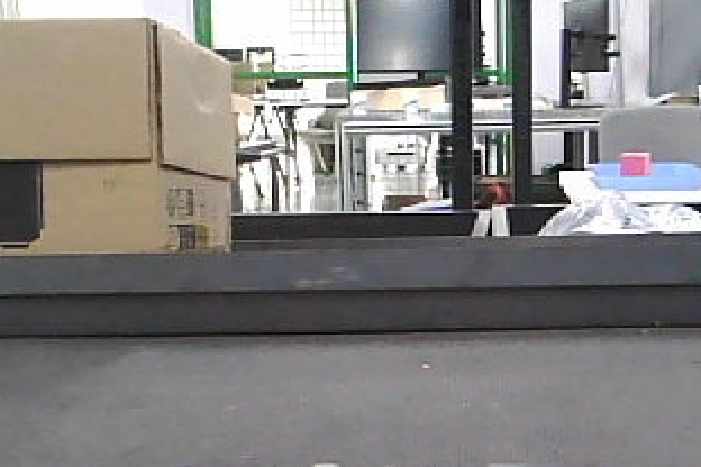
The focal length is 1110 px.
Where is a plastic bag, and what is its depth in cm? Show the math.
Location: (607, 214)
Edges: (555, 214), (697, 211)
Apparent size = √((697 − 555)² + (214 − 211)²) = 142 px
True size ≈ 22.0 cm
Distance = focal length × true size / apparent size = 1110 × 22.0 / 142 = 172.0 cm
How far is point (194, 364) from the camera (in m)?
0.916
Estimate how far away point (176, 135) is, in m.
1.054
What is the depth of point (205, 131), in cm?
114.4
